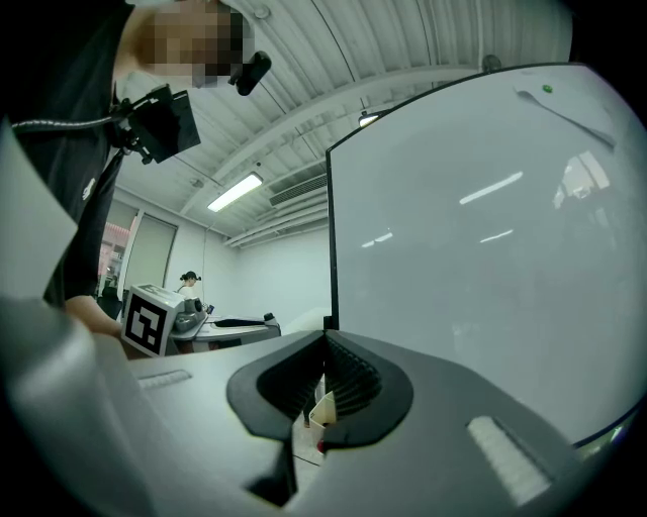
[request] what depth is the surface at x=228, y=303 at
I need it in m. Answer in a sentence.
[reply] Measured from the camera, the surface at x=228, y=303 is 3.099 meters away.
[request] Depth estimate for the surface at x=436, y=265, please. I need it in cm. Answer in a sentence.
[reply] Seen from the camera, the surface at x=436, y=265 lies at a depth of 23.1 centimeters.
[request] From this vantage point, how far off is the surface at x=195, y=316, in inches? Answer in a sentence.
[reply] The surface at x=195, y=316 has a depth from the camera of 6.3 inches.
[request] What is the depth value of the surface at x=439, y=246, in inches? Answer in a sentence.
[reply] The depth of the surface at x=439, y=246 is 9.1 inches.
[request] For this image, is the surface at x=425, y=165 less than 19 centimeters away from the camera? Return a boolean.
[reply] False
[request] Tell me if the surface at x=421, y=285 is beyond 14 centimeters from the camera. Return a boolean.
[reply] True
